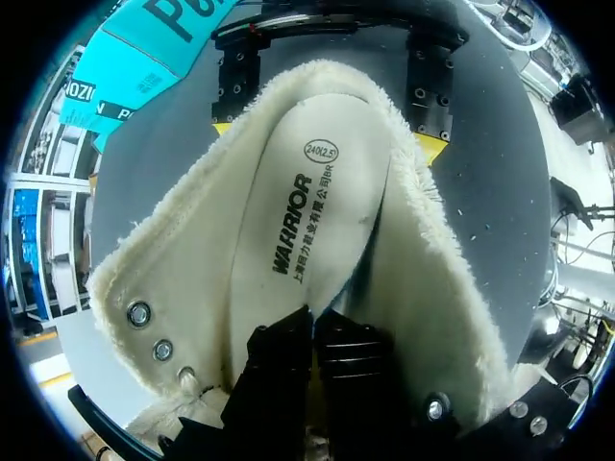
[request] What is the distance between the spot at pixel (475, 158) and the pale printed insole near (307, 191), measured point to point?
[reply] Roughly 109 mm.
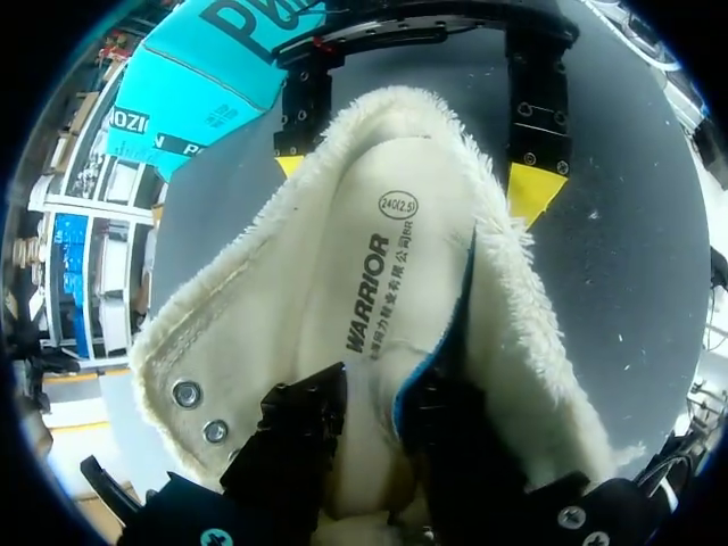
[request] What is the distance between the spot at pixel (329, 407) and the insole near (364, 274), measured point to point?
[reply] Roughly 54 mm.
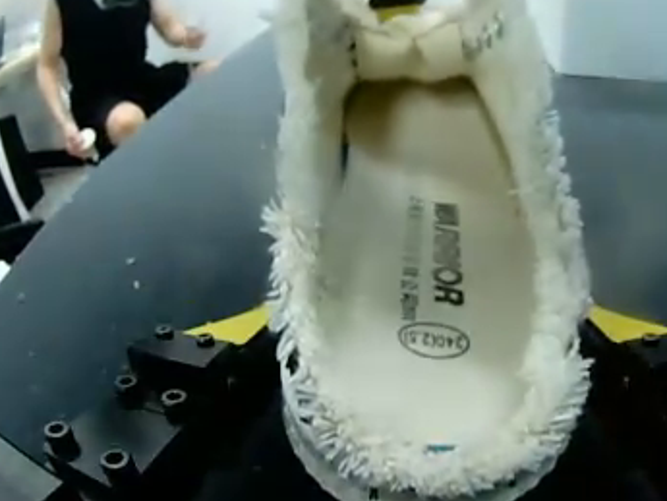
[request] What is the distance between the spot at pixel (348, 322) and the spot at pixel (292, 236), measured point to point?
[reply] Roughly 27 mm.
